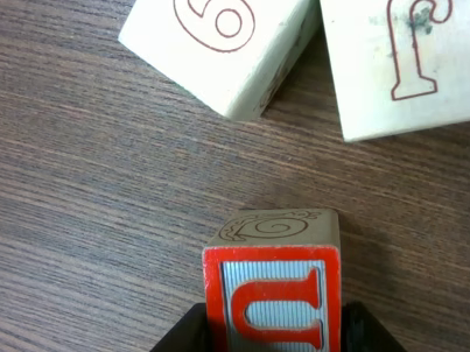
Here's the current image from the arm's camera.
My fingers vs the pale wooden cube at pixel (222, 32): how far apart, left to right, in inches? left by 0.4
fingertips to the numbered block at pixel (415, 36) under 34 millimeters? No.
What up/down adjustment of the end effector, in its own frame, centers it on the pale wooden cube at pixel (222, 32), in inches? up by 2.7
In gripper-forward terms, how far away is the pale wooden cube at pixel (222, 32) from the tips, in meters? 0.008
